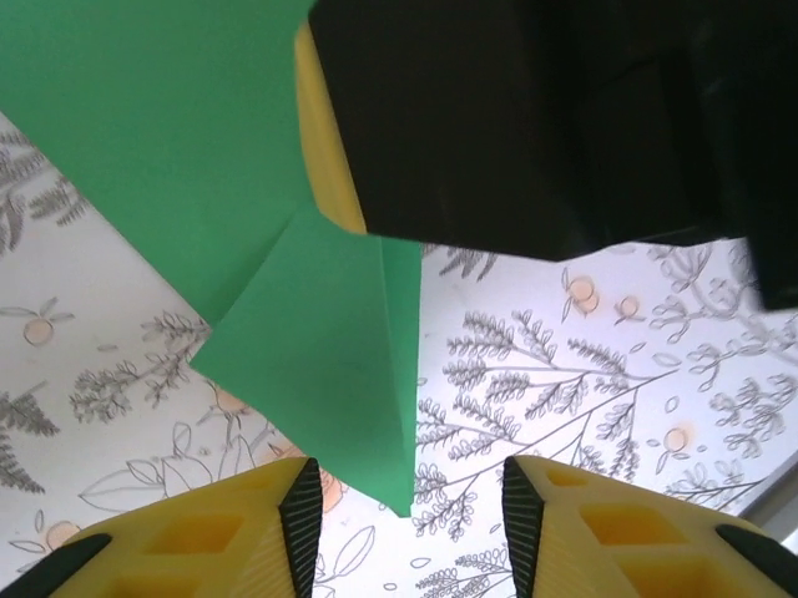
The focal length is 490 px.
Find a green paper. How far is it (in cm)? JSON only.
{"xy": [314, 364], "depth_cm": 15.9}
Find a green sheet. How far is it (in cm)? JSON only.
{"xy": [158, 102], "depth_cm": 15.8}
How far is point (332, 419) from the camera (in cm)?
16.4
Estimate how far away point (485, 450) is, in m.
0.17
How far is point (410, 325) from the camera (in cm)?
16.9
